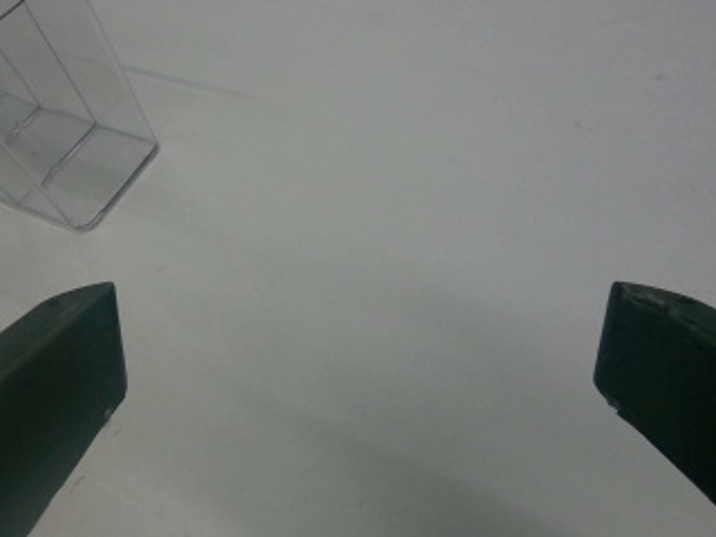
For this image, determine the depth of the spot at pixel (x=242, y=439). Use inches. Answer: about 6.1 inches
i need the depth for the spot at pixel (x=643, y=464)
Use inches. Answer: about 5.9 inches
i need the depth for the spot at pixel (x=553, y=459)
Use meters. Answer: about 0.152 meters
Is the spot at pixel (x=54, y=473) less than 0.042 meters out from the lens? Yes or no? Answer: no
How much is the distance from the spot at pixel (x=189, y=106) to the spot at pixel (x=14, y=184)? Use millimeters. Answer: about 91 millimeters
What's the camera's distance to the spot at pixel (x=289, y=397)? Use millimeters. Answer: about 163 millimeters
